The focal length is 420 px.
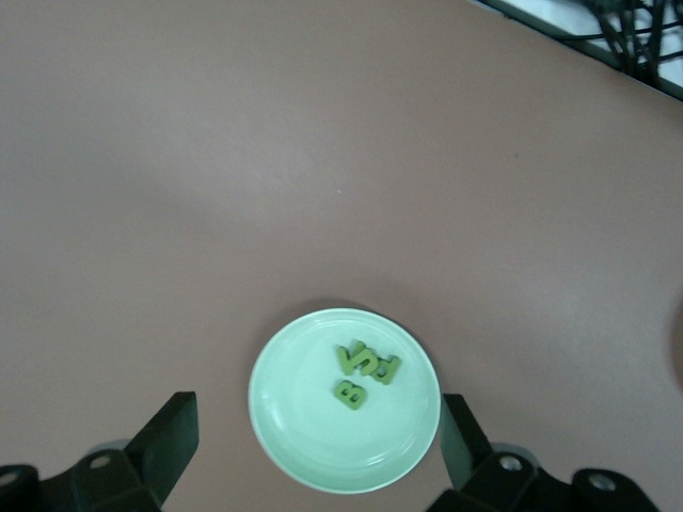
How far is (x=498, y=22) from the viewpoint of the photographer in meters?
0.420

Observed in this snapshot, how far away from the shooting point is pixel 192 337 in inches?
18.48

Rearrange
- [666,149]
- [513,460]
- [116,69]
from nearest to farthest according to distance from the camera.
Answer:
[513,460] → [666,149] → [116,69]

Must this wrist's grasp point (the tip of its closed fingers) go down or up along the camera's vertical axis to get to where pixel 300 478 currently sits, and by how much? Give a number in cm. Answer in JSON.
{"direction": "down", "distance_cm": 17.0}

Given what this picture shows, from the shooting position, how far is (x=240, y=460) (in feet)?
1.556

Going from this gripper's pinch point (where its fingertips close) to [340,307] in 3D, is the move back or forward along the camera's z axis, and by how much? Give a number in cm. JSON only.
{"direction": "forward", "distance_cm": 28.9}

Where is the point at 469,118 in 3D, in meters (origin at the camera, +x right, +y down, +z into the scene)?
(0.129, -0.147, 0.429)

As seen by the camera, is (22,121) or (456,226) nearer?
(456,226)

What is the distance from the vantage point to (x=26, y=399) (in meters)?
0.490

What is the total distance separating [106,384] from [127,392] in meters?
0.027

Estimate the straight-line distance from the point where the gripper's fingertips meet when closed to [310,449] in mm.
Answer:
329

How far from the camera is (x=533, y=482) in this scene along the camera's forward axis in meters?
0.098

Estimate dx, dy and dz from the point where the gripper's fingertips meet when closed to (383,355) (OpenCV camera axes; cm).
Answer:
(5.2, 4.0, 28.1)

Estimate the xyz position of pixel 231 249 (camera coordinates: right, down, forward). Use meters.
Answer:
(-0.126, -0.013, 0.459)

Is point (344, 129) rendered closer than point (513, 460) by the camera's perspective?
No

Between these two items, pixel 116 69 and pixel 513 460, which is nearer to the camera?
pixel 513 460

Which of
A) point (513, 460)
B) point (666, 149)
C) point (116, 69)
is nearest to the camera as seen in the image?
point (513, 460)

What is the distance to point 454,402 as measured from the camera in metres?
0.139

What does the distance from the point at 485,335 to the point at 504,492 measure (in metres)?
0.368

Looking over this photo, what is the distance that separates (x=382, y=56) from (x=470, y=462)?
1.368 feet

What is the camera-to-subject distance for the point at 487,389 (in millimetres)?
445

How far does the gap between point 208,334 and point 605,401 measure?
0.438 metres

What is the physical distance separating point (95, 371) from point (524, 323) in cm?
48.9

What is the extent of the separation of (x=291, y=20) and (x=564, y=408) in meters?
0.506

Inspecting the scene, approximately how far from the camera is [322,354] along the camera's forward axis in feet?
1.482

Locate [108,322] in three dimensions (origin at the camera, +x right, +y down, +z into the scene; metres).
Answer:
(-0.274, 0.072, 0.476)

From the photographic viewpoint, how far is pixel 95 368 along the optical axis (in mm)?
481
